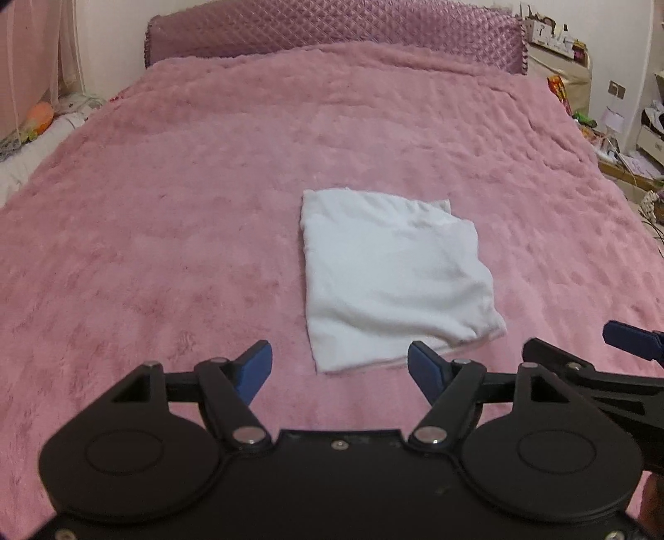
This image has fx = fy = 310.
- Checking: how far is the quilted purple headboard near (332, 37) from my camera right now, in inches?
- Approximately 46.3 in.
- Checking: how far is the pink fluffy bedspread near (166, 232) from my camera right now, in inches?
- Approximately 17.0 in.
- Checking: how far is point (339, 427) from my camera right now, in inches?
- Approximately 9.6 in.
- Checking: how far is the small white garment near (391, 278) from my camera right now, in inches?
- Approximately 14.7 in.
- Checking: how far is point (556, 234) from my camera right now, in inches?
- Approximately 18.3 in.
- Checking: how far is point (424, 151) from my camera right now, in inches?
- Approximately 27.3 in.
